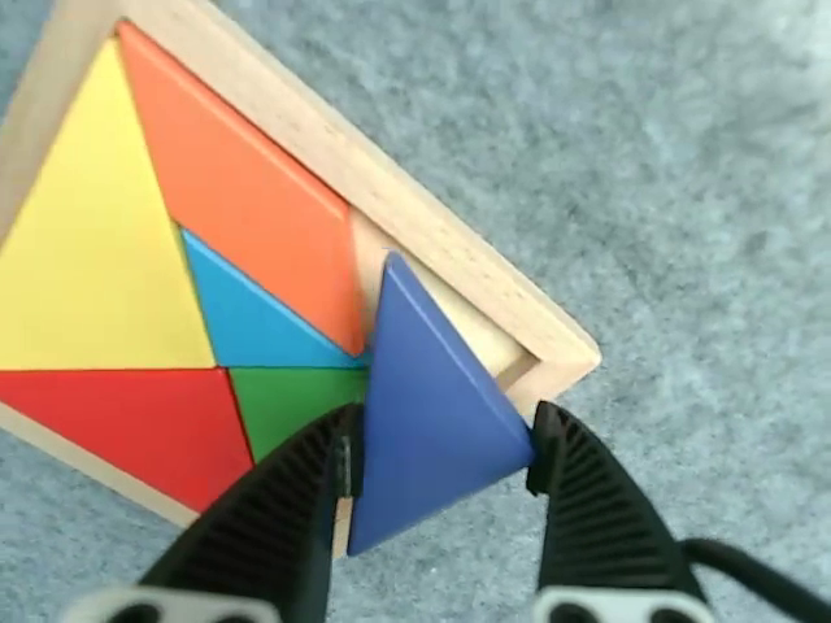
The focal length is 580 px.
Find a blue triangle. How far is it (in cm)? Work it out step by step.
Position in the image: (446, 435)
Edges: (365, 403), (524, 422)
Apparent span = √((524 − 365)² + (422 − 403)²) = 160 px
True span ≈ 3.2 cm
Depth = focal length × true span ÷ apparent span = 580 × 3.2 ÷ 160 = 11.6 cm
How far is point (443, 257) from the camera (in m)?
0.119
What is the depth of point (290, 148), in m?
0.108
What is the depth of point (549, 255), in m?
0.126
